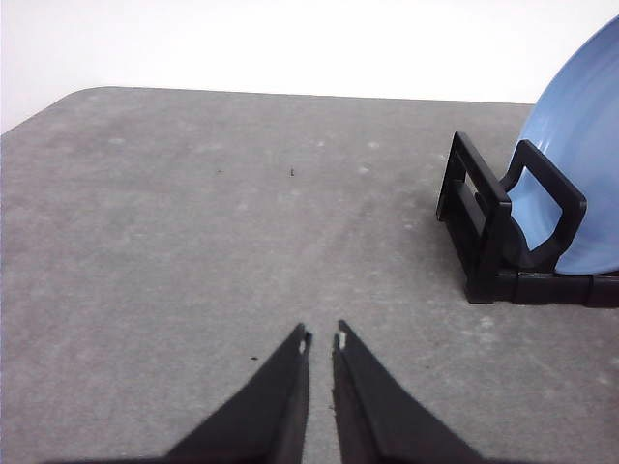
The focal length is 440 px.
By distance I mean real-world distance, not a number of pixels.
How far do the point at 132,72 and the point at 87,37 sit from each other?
7.7 cm

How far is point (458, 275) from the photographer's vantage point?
331 millimetres

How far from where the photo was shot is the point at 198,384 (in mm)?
242

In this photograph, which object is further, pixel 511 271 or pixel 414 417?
pixel 511 271

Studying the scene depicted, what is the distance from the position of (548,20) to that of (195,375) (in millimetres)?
677

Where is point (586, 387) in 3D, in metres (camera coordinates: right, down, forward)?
(0.150, 0.088, 0.250)

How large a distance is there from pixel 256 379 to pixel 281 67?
657 mm

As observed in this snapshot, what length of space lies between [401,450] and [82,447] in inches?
7.89

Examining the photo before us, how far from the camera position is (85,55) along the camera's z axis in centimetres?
68.1

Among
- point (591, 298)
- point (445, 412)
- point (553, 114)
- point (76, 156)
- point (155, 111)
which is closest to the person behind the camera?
point (445, 412)

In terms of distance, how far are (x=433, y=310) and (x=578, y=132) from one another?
201mm

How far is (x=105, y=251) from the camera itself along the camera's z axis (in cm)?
34.0

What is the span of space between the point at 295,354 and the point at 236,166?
1.287ft

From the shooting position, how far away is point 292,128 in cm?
57.9

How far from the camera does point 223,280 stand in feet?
1.03

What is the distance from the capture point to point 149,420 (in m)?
0.22

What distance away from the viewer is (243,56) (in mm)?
676

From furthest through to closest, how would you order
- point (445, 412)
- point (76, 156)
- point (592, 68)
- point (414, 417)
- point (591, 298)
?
point (76, 156) → point (592, 68) → point (591, 298) → point (445, 412) → point (414, 417)

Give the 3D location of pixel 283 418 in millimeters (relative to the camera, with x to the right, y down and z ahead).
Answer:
(-7, 33, 79)

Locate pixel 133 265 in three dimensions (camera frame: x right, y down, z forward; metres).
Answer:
(-0.139, 0.025, 0.327)

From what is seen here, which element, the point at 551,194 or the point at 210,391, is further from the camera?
the point at 551,194

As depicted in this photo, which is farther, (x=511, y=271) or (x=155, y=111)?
(x=155, y=111)

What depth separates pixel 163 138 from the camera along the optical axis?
53.1cm
